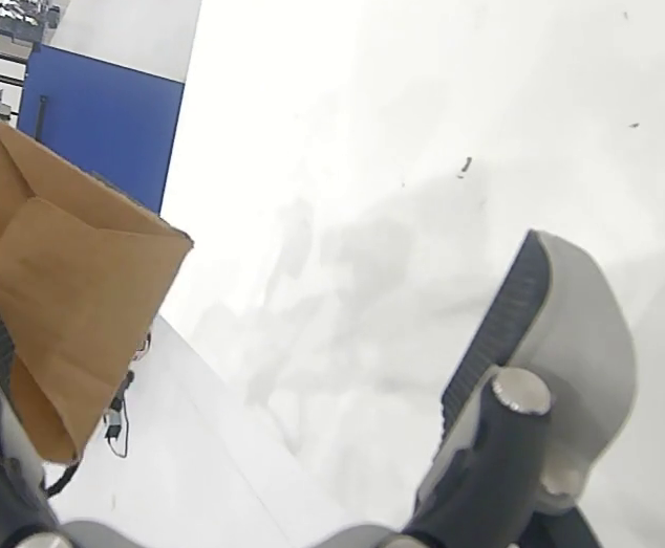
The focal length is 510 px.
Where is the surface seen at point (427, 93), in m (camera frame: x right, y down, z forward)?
(0.056, -0.103, 0.302)

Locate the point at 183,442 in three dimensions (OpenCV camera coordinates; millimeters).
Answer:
(-615, 739, 2159)

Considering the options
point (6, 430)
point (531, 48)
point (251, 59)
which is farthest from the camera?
point (251, 59)

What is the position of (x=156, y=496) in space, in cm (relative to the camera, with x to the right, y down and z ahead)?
(-77.7, 103.9, 228.5)

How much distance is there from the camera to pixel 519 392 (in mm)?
81

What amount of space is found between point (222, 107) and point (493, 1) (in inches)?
12.92

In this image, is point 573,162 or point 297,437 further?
point 297,437

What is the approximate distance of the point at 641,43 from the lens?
0.717ft

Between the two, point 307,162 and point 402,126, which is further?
point 307,162

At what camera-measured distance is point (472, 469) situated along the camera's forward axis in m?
0.076

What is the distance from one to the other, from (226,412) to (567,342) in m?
1.924

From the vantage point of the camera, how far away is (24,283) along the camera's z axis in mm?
139

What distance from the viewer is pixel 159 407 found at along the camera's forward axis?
95.26 inches

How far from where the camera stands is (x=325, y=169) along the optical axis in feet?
1.208

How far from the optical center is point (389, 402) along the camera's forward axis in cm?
29.7

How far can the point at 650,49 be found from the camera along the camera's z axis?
215mm

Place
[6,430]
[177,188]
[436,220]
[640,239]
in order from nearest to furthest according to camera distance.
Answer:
1. [6,430]
2. [640,239]
3. [436,220]
4. [177,188]

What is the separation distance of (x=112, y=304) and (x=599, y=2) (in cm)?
23.4

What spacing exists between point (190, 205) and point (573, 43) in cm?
42.7

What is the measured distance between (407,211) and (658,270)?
12.4 centimetres

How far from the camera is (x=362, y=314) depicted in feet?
1.057

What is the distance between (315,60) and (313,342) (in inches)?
8.64
